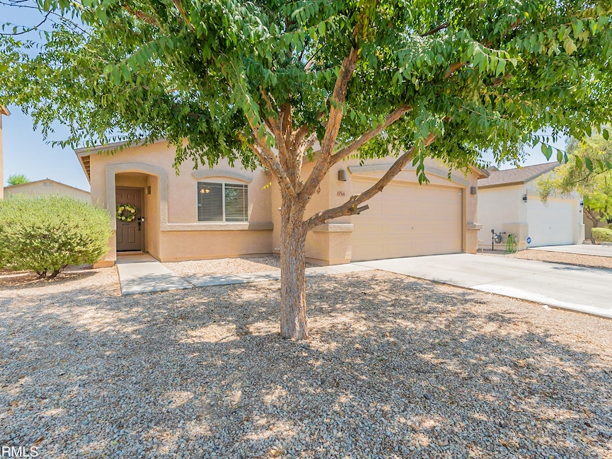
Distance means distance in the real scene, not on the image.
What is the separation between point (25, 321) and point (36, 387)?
2381 millimetres

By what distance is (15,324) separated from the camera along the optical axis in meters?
4.61

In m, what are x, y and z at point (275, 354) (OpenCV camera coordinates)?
(-0.32, 1.35, 3.58)

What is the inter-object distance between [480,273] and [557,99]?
600 centimetres

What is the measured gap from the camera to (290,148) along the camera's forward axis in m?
4.15

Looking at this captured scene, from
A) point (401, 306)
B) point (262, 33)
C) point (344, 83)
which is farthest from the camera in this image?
point (401, 306)

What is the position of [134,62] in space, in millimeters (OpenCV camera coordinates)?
(-1075, -1053, 2146)

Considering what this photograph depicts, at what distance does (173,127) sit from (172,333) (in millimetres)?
2527

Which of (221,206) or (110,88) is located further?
(221,206)

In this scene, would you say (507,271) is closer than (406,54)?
No

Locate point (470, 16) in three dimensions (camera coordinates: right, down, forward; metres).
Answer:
(1.64, -2.11, 3.23)

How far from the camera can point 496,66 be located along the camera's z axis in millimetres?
2635

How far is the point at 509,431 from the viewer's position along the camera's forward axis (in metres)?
2.28

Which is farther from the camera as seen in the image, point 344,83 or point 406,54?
point 344,83

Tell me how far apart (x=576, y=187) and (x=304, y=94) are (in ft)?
39.0

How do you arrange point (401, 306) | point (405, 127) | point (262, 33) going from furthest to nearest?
point (401, 306) > point (405, 127) > point (262, 33)

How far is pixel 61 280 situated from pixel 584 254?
707 inches

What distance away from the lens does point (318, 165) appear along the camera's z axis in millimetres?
3773

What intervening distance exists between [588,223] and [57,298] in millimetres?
28069

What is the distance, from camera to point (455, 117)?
9.99 ft

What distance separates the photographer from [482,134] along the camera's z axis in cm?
377

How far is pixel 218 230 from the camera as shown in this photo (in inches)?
436

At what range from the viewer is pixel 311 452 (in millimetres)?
2119
